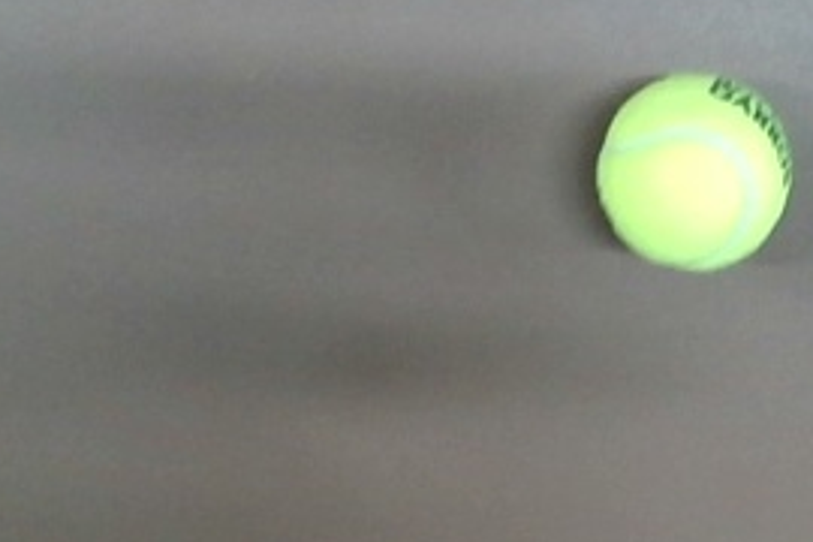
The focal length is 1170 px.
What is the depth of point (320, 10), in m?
0.439
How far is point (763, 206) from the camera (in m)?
0.389
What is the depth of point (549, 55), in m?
0.437
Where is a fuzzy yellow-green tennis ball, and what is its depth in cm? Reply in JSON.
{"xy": [694, 167], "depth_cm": 38.3}
